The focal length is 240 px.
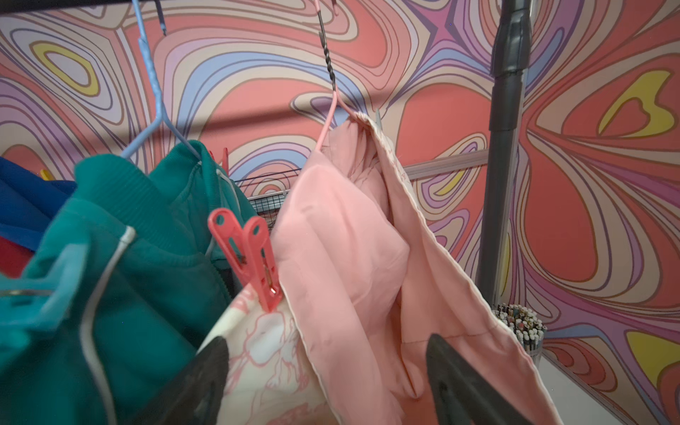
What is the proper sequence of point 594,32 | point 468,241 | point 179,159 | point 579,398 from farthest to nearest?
1. point 468,241
2. point 579,398
3. point 594,32
4. point 179,159

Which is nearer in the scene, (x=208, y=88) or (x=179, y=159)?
(x=179, y=159)

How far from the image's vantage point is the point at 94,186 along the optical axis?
0.430ft

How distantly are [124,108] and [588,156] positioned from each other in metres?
0.918

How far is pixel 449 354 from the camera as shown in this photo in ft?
0.277

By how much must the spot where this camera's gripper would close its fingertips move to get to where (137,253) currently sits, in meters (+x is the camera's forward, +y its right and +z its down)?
(0.045, -0.113, -0.028)

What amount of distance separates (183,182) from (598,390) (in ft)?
2.946

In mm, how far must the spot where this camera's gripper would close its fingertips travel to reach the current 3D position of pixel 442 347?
43

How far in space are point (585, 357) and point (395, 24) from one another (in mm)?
824

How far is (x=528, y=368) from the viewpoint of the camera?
12.6 centimetres

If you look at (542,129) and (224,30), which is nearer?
(224,30)

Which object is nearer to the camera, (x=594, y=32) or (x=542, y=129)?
(x=594, y=32)

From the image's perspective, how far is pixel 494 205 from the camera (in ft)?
0.981

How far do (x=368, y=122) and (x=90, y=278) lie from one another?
8.52 inches

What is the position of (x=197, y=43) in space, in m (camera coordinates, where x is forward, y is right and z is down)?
(0.458, -0.252, -0.303)

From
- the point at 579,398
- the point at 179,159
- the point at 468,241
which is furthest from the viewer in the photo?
the point at 468,241

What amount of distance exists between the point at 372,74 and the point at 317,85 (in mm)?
128

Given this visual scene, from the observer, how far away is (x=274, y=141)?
1.769 ft

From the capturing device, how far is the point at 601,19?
419mm

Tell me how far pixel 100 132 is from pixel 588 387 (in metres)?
1.156

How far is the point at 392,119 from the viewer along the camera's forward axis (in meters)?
0.577

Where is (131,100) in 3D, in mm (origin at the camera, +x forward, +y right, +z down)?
(458, -380, -202)

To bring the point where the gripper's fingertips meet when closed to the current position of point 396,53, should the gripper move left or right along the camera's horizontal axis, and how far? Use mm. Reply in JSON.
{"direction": "right", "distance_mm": 153}

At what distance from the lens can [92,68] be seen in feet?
1.413

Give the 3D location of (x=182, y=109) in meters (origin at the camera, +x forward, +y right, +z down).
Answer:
(0.484, -0.298, -0.196)

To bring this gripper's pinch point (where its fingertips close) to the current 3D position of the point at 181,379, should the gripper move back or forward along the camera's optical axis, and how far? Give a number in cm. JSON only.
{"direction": "back", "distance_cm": 2.8}

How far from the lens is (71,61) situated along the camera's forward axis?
1.382ft
